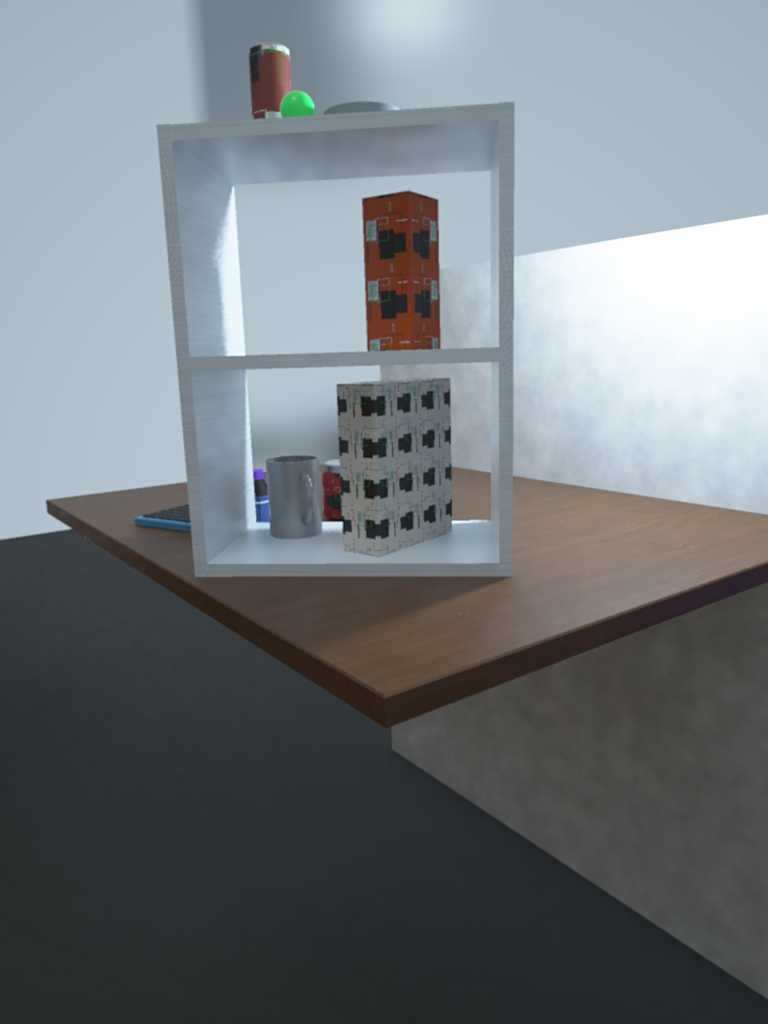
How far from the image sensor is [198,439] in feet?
3.074

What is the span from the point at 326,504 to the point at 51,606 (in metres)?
2.840

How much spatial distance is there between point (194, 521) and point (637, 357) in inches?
33.80

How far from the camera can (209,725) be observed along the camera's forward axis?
2.406 metres

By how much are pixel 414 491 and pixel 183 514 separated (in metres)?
0.460

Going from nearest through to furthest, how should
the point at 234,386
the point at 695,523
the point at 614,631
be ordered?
the point at 614,631, the point at 234,386, the point at 695,523

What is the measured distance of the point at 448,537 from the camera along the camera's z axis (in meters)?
1.061

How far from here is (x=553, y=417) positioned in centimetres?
154.5

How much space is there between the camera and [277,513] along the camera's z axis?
1.079m

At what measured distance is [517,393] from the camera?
1616 millimetres

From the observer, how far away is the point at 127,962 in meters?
1.468

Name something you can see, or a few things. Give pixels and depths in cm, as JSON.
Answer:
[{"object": "mug", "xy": [294, 496], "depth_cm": 106.7}]

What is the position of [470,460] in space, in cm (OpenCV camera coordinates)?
(20.2, -12.0, 176.8)

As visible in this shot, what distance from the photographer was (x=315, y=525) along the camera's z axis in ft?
3.581

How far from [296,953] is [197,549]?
0.965 metres

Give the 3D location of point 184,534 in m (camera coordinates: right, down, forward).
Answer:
(-0.317, 0.036, 1.204)

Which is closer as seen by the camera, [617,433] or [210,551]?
[210,551]

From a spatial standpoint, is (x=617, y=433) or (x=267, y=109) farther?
(x=617, y=433)
